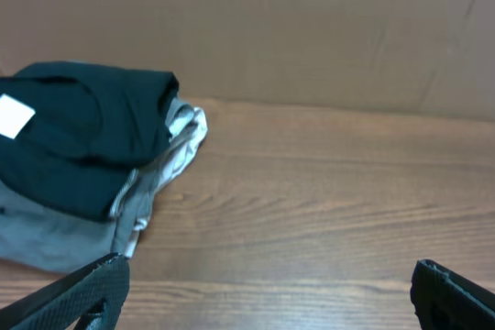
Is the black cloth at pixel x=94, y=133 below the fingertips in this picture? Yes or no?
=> no
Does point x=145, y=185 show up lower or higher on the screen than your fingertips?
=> higher
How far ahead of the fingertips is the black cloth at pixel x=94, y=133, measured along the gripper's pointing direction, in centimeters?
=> roughly 19.9 cm
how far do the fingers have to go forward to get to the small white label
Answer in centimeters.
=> roughly 18.3 cm
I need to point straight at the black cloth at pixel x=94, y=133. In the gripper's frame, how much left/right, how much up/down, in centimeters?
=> 17.1 cm left, 2.6 cm down
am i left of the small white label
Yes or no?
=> no
